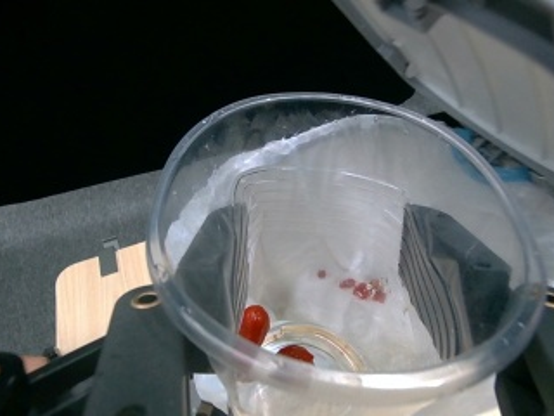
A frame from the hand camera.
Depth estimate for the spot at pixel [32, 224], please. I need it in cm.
138.6 centimeters.
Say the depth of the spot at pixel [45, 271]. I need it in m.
1.248 meters.
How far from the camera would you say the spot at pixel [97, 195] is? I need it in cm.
146.6 centimeters.
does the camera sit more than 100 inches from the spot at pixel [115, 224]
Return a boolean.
False
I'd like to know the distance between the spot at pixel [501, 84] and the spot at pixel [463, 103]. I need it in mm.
61 millimeters.
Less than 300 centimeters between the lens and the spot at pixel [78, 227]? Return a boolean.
True
